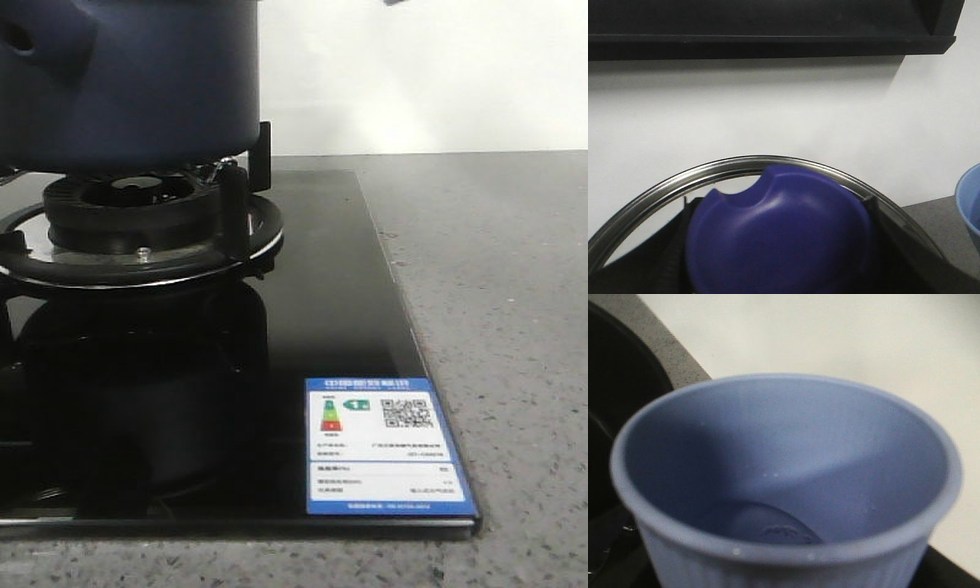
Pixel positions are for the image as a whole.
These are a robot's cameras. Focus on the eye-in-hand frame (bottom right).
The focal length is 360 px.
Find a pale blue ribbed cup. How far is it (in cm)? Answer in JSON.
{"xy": [790, 480], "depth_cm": 13.6}
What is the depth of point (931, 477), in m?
0.088
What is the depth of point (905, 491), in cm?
10.0
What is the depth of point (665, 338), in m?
0.475
